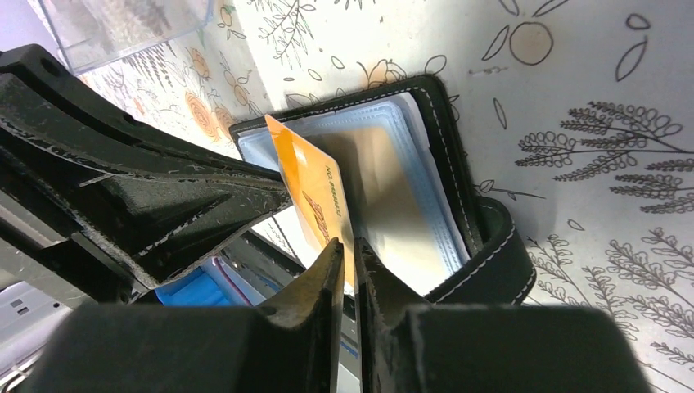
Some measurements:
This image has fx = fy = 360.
the card holder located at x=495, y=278 left/right of gripper: Right
